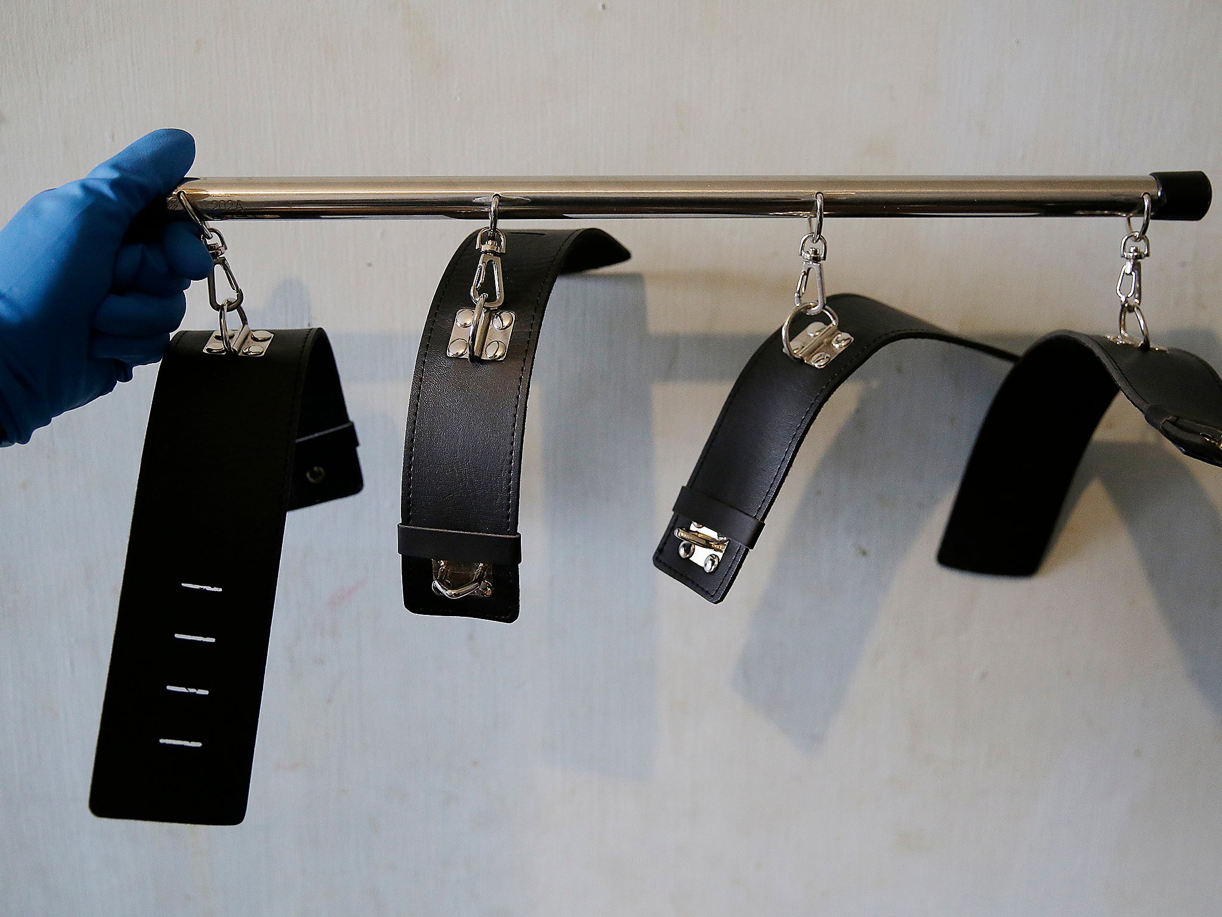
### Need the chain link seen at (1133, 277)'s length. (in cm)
approx. 7.5 cm

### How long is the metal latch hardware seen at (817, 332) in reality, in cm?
approx. 8.9 cm

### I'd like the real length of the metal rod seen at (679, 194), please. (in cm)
approx. 52.3 cm

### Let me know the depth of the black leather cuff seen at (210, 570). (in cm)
approx. 51.4 cm

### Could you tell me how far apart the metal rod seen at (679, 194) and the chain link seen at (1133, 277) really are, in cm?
approx. 23.6 cm

